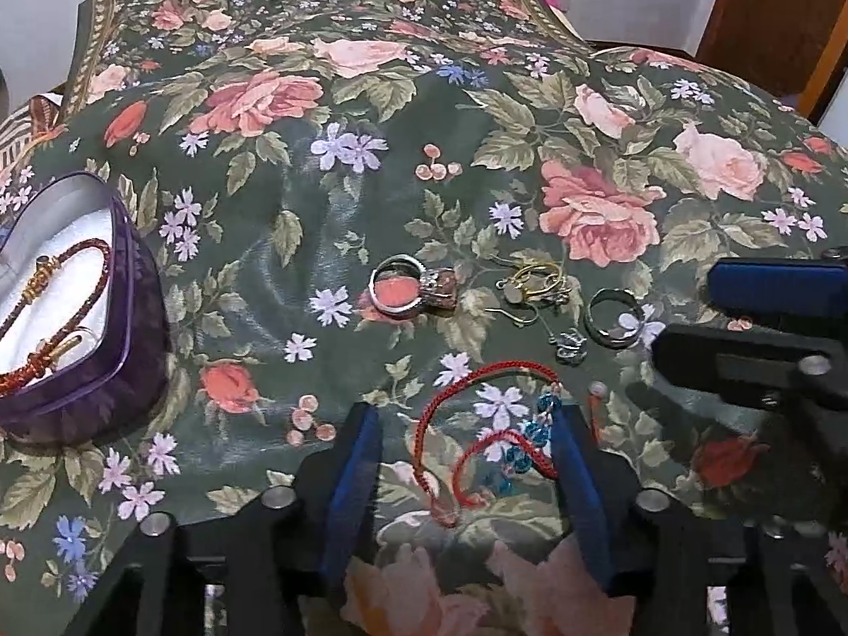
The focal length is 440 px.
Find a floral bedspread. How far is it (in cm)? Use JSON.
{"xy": [295, 112], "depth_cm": 15.6}
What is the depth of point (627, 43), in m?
1.683
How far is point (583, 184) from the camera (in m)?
0.180
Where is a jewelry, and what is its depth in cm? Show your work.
Position in the image: (437, 284)
Edges: (368, 290), (455, 278)
Apparent size = sqrt((455 - 368)**2 + (290 - 278)**2) = 88 px
Real size ~ 3.0 cm
Depth = focal length * real size / apparent size = 440 * 3.0 / 88 = 15.0 cm
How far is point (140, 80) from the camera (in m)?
0.308
